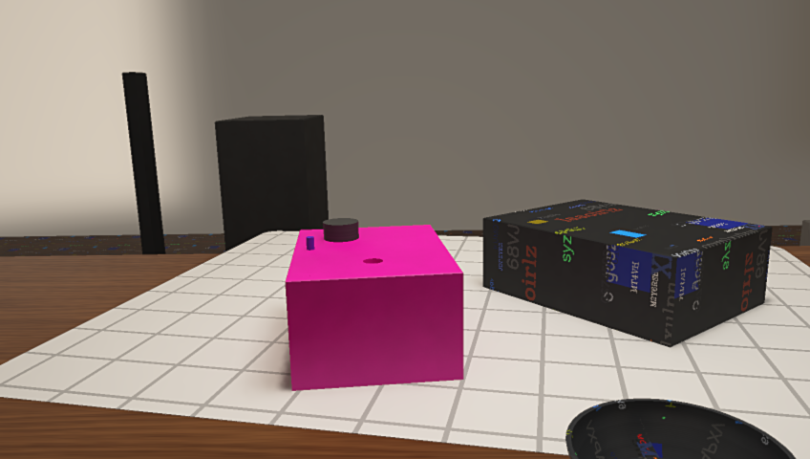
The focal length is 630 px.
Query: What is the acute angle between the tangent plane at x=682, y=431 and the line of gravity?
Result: approximately 29 degrees
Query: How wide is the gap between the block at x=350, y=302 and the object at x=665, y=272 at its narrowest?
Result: approximately 6 centimetres
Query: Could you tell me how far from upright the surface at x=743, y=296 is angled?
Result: approximately 0 degrees
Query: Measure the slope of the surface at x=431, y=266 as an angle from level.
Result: approximately 0 degrees
